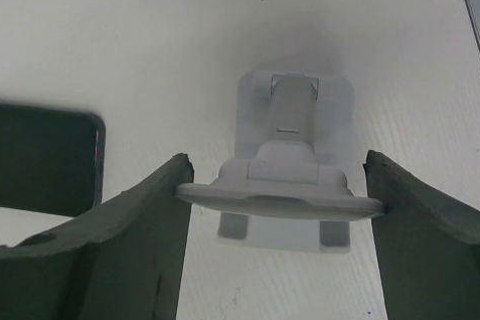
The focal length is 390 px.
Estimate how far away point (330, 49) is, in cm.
24.3
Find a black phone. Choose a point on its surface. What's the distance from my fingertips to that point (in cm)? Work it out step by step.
Where the fingertips would meet: at (281, 161), depth ≈ 14.9 cm
Black phone: at (29, 157), depth ≈ 26.5 cm
Ahead = object depth − fingertip depth = 26.5 − 14.9 = 11.6 cm
Right of the fingertips ≈ -17.3 cm
Down from the fingertips ≈ 1.1 cm
Total distance = √(ahead² + right² + down²) = √(11.6² + (-17.3)² + 1.1²) = 20.9 cm
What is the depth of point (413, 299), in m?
0.10
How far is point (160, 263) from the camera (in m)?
0.10
